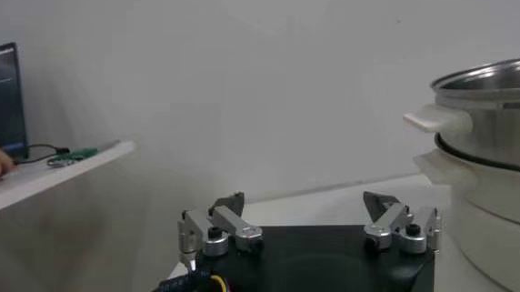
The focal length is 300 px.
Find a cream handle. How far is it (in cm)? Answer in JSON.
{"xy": [436, 119], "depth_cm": 31.7}
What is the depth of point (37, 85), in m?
0.739
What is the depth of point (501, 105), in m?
0.262
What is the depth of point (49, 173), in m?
0.449
